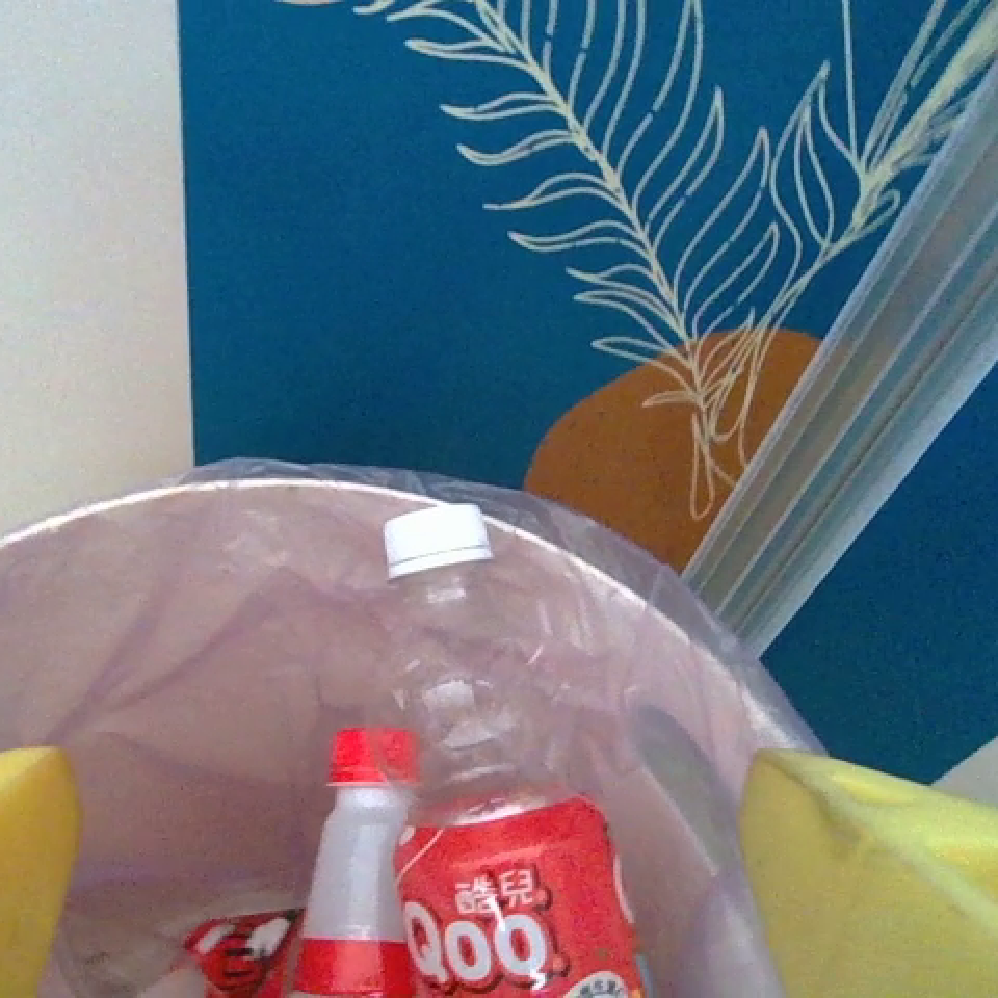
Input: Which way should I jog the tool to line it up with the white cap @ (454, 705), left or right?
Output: right
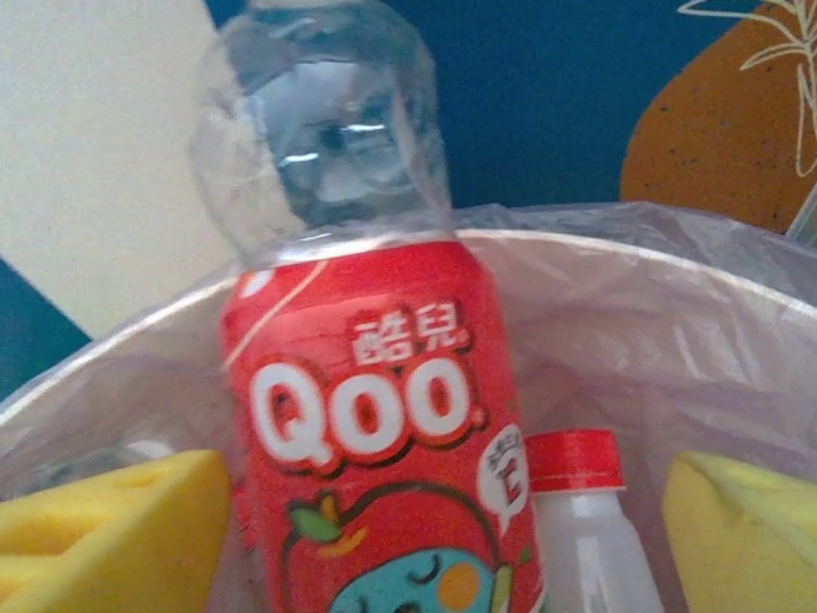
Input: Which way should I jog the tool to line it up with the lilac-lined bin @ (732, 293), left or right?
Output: right
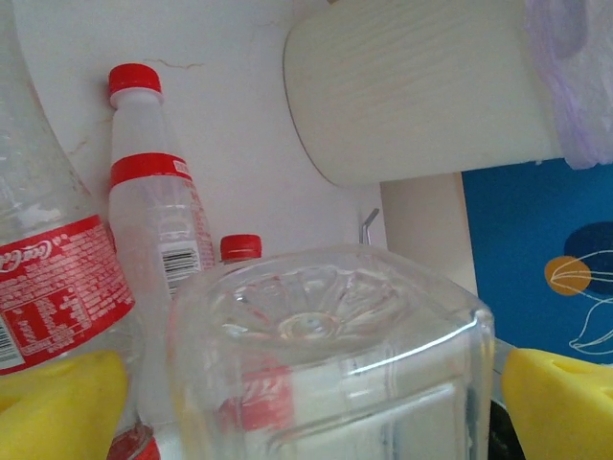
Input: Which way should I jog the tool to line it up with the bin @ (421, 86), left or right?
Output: right
